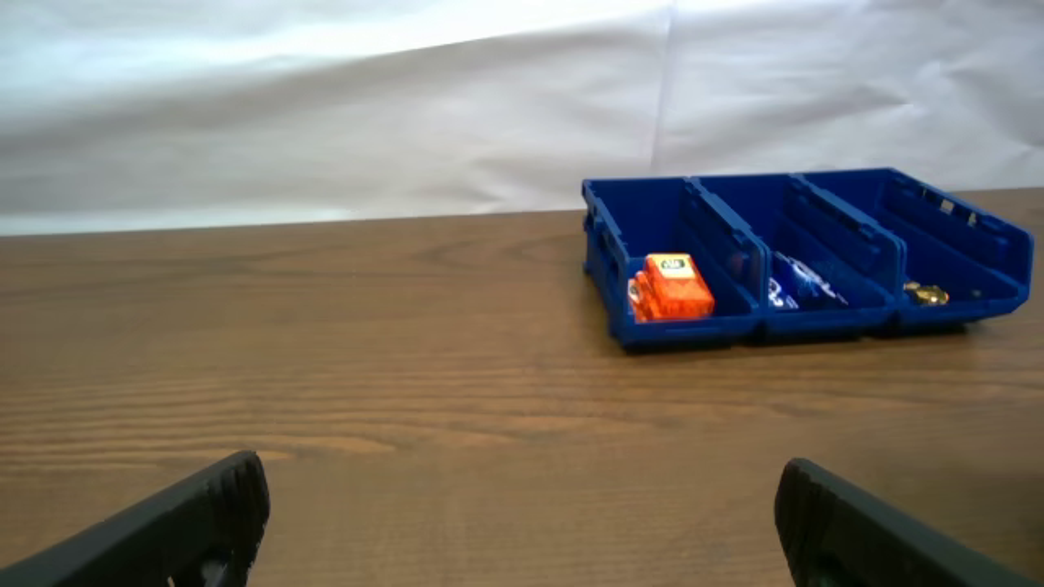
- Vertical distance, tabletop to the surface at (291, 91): 0.141 m.
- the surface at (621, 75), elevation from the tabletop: 0.148 m.
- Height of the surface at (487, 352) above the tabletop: 0.000 m.
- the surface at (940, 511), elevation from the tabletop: 0.000 m.
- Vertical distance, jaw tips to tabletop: 0.166 m.
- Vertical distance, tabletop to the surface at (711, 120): 0.100 m.
